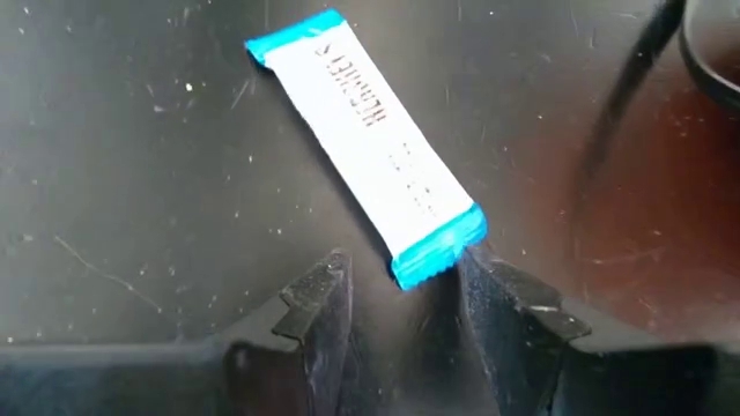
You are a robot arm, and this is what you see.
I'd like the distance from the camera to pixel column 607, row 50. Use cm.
14.4 cm

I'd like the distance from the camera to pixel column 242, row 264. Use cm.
10.5 cm

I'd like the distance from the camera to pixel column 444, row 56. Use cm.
13.2 cm

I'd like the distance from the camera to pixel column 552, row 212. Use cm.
12.4 cm

